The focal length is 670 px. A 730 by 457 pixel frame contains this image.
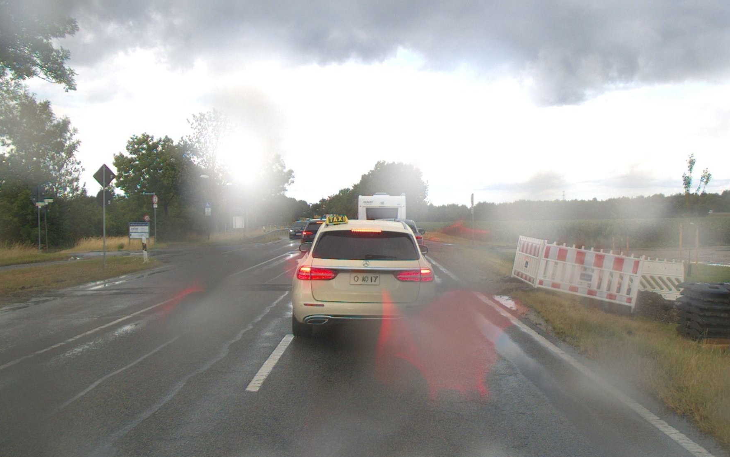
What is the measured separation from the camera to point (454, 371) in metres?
6.90

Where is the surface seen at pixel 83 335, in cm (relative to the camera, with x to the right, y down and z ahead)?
(-376, 136, 902)

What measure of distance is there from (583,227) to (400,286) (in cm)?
4142

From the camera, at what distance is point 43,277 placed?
20.8 meters

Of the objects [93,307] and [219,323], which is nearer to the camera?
[219,323]

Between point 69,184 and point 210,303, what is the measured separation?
6425 centimetres

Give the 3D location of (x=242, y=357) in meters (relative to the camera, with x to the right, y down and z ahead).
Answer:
(-1.35, 1.36, 7.44)

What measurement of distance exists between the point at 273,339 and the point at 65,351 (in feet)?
8.07

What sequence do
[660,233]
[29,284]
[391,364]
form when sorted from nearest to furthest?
1. [391,364]
2. [29,284]
3. [660,233]

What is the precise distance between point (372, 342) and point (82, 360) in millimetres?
3158

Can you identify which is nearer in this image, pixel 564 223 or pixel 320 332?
pixel 320 332

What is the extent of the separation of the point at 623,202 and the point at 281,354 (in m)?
22.5

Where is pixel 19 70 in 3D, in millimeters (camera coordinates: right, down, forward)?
(-12838, -5593, 24985)

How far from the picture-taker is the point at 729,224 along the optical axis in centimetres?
4839

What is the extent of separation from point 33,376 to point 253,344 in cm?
239

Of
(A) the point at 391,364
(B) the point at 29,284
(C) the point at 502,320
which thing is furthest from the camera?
(B) the point at 29,284

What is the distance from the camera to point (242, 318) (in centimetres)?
1024

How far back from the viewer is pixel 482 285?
50.9 ft

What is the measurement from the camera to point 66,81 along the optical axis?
2442 cm

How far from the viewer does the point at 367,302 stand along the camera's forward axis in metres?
7.55

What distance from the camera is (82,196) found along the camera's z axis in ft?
226

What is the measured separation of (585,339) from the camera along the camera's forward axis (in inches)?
325

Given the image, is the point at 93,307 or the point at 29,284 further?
the point at 29,284
